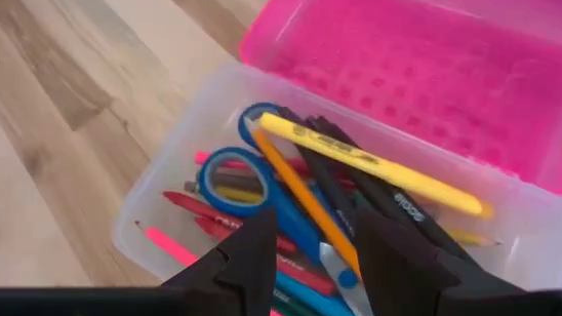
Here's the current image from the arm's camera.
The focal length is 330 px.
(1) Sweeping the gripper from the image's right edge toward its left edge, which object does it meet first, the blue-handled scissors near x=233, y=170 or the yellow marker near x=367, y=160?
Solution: the yellow marker
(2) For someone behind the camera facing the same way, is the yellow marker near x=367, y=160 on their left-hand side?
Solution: no
